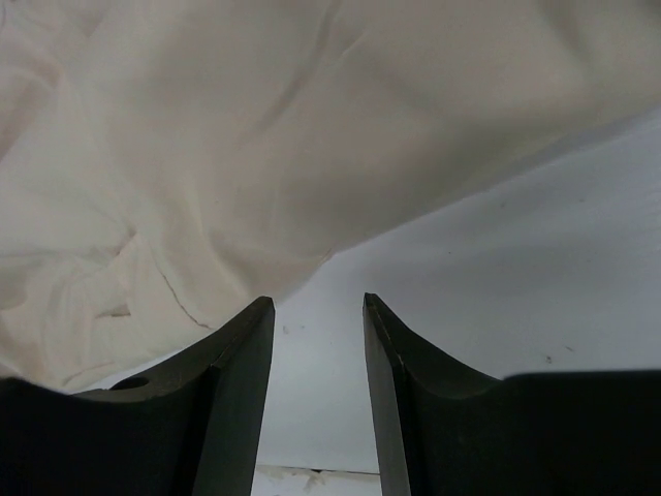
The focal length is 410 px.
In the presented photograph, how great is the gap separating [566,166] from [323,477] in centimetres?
27.0

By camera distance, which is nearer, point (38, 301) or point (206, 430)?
point (206, 430)

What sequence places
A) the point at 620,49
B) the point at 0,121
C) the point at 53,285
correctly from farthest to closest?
the point at 53,285 > the point at 0,121 > the point at 620,49

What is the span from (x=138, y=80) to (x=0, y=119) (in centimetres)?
19.2

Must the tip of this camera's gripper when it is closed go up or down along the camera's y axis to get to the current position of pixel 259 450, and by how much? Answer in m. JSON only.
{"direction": "down", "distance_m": 0.145}

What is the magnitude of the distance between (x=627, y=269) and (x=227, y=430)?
149 mm

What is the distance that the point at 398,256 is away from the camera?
197mm

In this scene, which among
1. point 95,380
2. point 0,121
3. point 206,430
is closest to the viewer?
point 206,430

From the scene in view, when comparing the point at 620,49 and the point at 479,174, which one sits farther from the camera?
the point at 479,174

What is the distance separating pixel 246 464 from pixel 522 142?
0.14 m

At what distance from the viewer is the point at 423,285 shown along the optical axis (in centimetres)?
19.6

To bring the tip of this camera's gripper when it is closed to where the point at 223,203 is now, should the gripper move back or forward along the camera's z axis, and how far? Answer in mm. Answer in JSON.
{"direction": "forward", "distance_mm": 43}

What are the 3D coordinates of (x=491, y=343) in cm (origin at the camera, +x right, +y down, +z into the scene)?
(7.4, 4.3, 19.0)

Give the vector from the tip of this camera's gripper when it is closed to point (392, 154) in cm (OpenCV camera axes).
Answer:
(2.8, -5.6, 0.8)

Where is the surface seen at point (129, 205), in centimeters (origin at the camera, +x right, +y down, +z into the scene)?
(-10.6, -2.4, 21.2)

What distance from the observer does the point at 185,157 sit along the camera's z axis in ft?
0.61

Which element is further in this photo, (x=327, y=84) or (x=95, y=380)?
(x=95, y=380)

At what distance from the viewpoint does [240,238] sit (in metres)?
0.20

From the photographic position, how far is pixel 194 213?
201 millimetres

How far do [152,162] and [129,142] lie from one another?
0.01 m

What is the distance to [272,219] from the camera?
188 mm

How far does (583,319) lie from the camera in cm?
16.4

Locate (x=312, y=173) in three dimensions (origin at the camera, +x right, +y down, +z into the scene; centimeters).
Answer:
(-0.8, -3.2, 16.8)

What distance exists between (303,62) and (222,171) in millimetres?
62

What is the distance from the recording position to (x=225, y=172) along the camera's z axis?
7.22 inches

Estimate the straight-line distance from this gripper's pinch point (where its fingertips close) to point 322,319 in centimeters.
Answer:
9.3

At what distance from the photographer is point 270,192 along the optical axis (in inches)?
7.06
